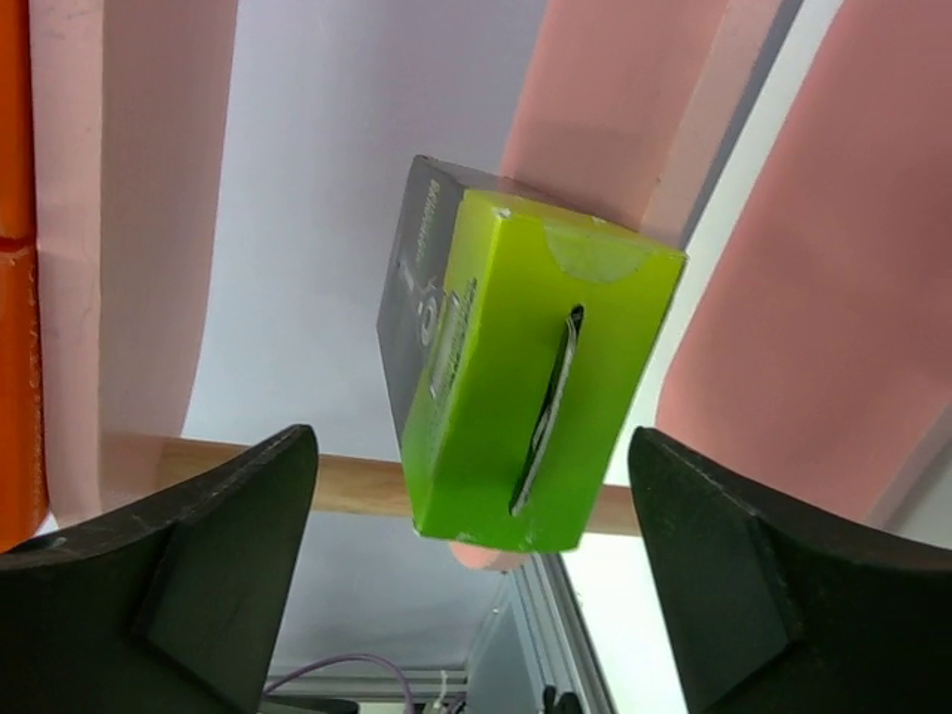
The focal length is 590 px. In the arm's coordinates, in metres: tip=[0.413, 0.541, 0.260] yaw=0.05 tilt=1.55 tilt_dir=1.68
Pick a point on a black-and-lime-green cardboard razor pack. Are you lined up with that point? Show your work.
Black-and-lime-green cardboard razor pack: at (524, 305)
Spot straight below the gripper: (547, 443)
Error right in the image ≈ 0.022 m (measured in the arm's xy plane; from this camera angle, the point appears left of the landing spot)
Error up in the image ≈ 0.026 m
Image right, in the arm's axes = (cos(yaw), sin(yaw)) = (cos(0.05), sin(0.05)) = (0.999, 0.050)
Image up, in the arm's axes = (-sin(yaw), cos(yaw)) = (-0.050, 0.999)
Move = error right * image right + error up * image up = 0.022 * (0.999, 0.050) + 0.026 * (-0.050, 0.999) = (0.021, 0.027) m
New position = tip + move = (0.413, 0.541) + (0.021, 0.027) = (0.434, 0.568) m
Length of the move = sqrt(0.021^2 + 0.027^2) = 0.034 m
Lined up (within 0.02 m)? 0.034 >= 0.02, so no
